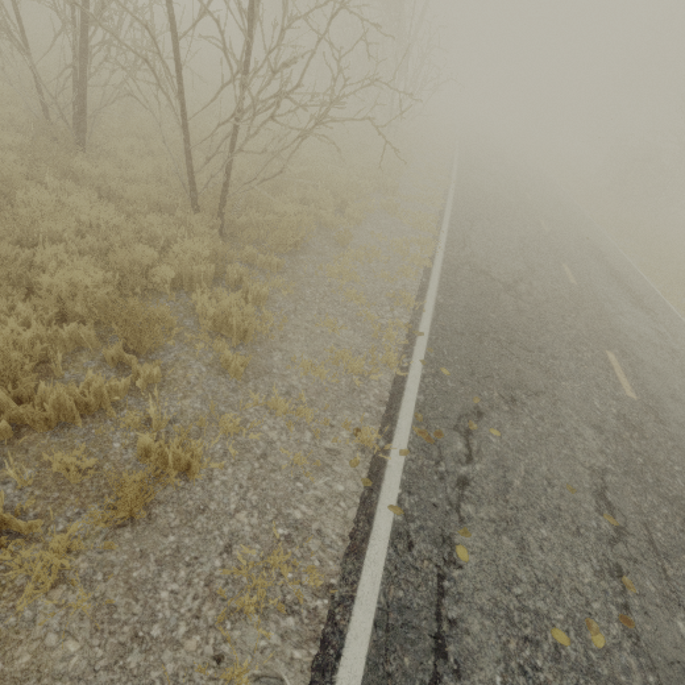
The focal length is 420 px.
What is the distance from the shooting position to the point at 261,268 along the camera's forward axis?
24.0 feet

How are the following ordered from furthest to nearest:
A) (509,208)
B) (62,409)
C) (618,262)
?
(509,208) → (618,262) → (62,409)

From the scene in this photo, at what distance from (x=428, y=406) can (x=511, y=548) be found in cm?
185

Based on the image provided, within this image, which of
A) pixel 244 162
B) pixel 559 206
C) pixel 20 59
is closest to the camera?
pixel 244 162

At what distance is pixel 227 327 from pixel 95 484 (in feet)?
8.26

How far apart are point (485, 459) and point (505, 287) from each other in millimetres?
5706

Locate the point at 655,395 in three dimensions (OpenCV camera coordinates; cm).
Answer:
(546, 92, 785)

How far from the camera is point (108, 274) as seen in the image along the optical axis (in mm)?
5456

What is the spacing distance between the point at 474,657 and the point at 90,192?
8.09m

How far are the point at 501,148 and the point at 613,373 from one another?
108ft

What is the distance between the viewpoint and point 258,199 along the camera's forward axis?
901 cm

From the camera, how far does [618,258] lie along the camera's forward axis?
1623 centimetres

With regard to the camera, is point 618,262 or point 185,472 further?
point 618,262

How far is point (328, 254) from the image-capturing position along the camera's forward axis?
340 inches

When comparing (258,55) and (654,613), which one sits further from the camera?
(258,55)

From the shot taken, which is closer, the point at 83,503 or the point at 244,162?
the point at 83,503

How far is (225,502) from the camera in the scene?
149 inches

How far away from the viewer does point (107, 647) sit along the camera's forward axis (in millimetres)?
2716

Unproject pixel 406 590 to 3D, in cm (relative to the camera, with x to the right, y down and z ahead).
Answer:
(51, 204, 357)

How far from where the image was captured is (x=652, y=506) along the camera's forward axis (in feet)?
17.7

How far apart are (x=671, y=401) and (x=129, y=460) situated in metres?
8.77
